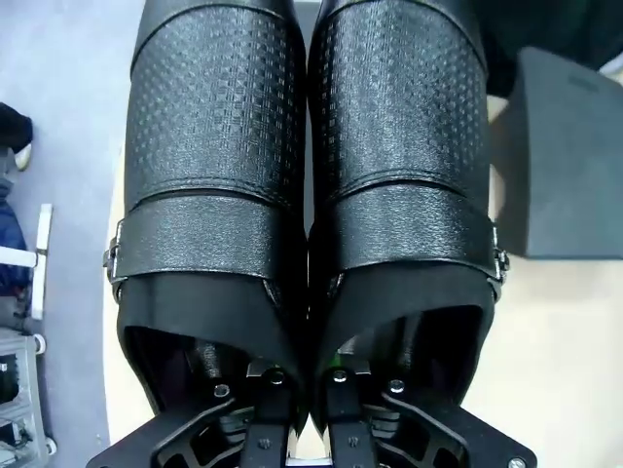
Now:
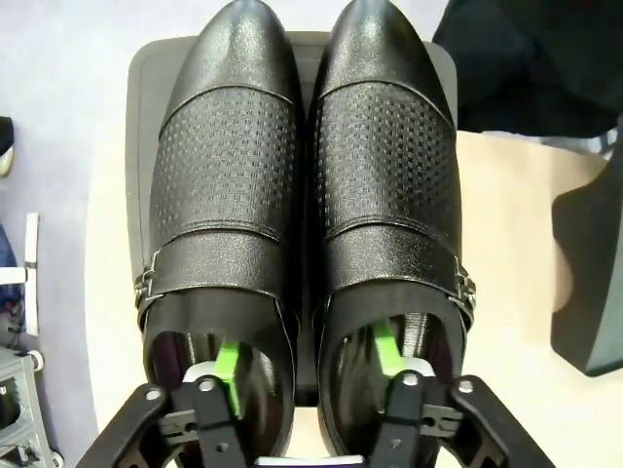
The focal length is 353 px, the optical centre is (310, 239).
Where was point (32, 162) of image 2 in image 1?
[49, 158]
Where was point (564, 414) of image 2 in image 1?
[523, 322]
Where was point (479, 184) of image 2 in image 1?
hidden
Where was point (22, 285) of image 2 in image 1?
[31, 269]
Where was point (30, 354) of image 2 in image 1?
[34, 336]
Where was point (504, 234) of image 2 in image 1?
hidden
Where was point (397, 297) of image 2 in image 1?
moved
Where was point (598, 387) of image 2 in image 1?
[556, 302]
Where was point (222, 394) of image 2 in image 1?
on the gripper
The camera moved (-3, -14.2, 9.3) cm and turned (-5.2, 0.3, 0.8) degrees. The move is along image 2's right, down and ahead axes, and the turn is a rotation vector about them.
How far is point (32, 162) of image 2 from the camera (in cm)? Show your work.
In image 1: (49, 158)
Lens distortion: too large to triangulate
Depth by eye ≈ 115.7 cm
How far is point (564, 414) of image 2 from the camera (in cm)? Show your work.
In image 1: (523, 322)
Lens distortion: too large to triangulate
Depth by eye ≈ 30.7 cm
